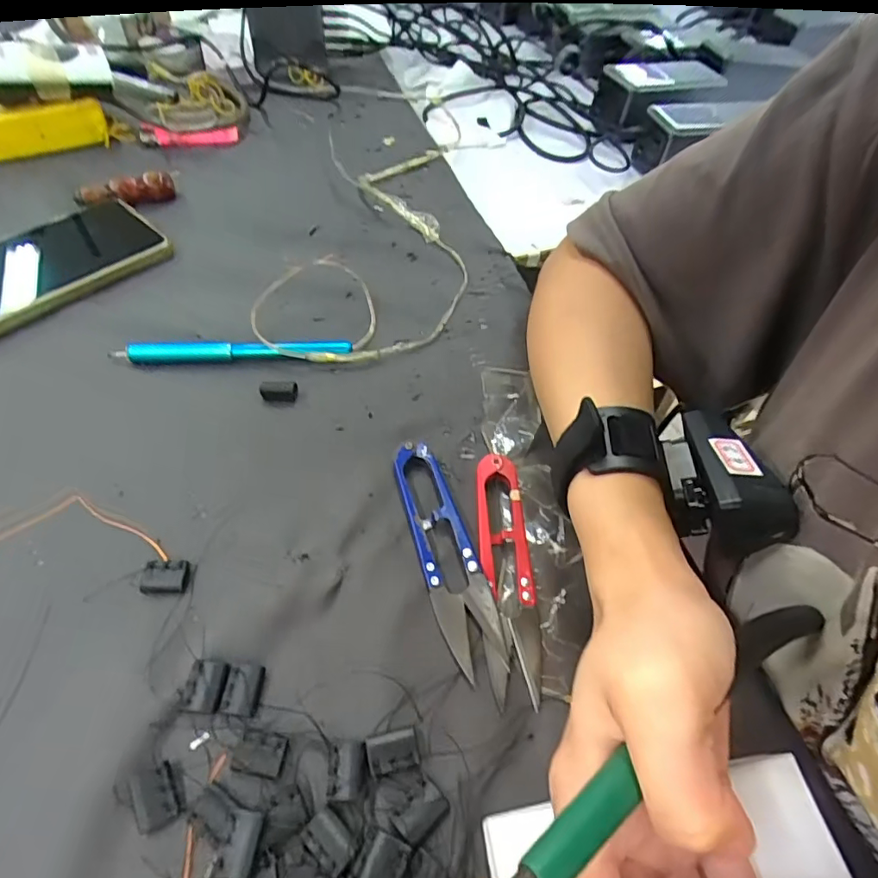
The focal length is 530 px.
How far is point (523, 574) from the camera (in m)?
0.247
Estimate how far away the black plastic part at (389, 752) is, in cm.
20.9
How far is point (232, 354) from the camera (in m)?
0.316
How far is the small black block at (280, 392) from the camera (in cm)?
30.4
